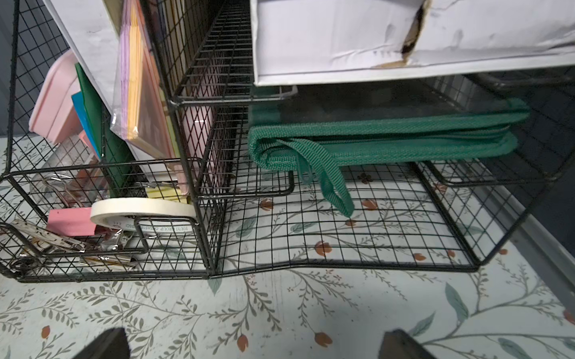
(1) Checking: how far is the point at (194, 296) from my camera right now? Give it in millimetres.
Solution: 212 mm
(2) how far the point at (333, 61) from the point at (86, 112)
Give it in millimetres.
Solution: 197 mm
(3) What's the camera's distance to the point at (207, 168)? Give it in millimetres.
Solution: 210 mm
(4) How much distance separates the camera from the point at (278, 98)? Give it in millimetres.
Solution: 140 mm
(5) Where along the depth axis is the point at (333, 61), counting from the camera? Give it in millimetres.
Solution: 143 mm
